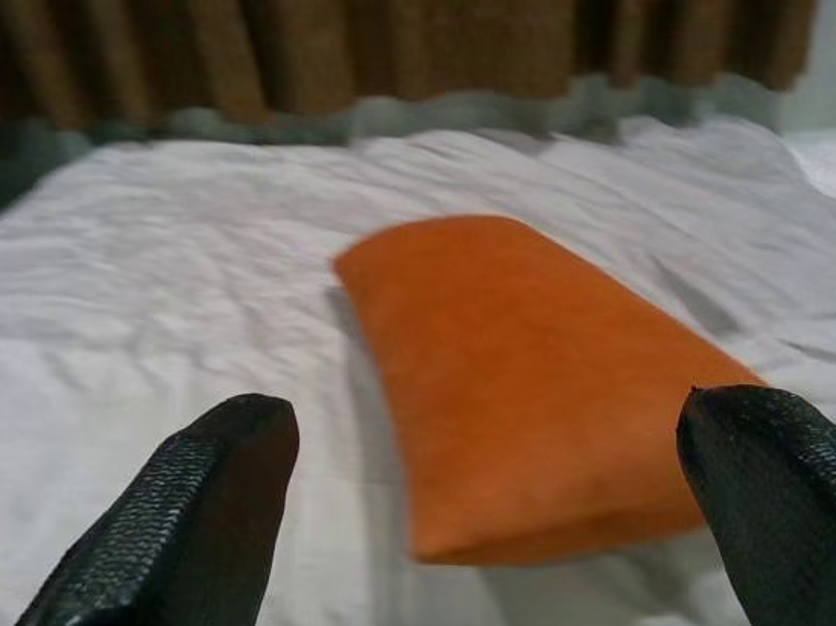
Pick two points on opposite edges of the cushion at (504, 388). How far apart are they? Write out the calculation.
True span ≈ 20.0 cm
Endpoints: (394, 418), (698, 336)
Span in the image = √((698 − 394)² + (418 − 336)²) = 315 px
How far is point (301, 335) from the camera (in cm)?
64.5
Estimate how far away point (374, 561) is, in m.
0.426
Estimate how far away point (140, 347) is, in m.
0.640
